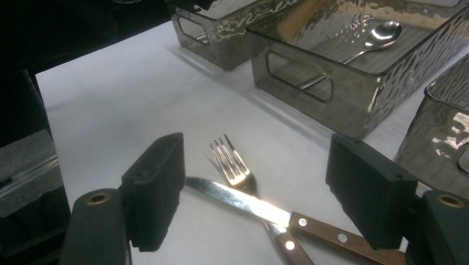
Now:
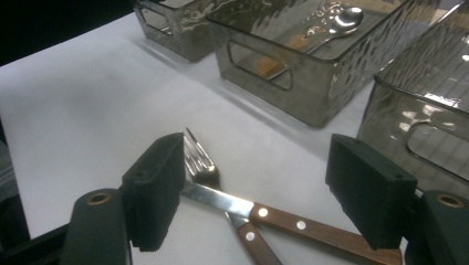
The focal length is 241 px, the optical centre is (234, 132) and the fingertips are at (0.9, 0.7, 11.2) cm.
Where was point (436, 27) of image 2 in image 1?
out of view
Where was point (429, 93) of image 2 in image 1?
out of view
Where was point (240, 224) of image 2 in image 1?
[278, 233]
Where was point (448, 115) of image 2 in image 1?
out of view
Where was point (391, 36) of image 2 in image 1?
[435, 51]
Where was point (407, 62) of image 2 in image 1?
[457, 77]
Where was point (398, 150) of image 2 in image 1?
[445, 167]
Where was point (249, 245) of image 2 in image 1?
[288, 254]
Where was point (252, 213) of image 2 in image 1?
[291, 223]
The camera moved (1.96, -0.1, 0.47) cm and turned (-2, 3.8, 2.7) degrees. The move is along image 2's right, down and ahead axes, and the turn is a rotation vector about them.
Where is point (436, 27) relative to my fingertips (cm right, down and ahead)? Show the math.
Match in image 1: out of view, so can't triangulate
Depth ≈ 19.0 cm
Right of the camera ≈ 16.1 cm
Down from the camera ≈ -8.4 cm
From the fingertips = (right, down, depth) - fingertips = (16.1, -8.4, 19.0) - (0.9, 0.7, 11.2) = (15.2, -9.1, 7.8) cm
Between the fingers? no
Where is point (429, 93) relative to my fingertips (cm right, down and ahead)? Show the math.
Match in image 1: out of view, so can't triangulate
Depth ≈ 23.9 cm
Right of the camera ≈ 19.6 cm
Down from the camera ≈ -4.0 cm
From the fingertips = (right, down, depth) - fingertips = (19.6, -4.0, 23.9) - (0.9, 0.7, 11.2) = (18.7, -4.7, 12.7) cm
Between the fingers? no
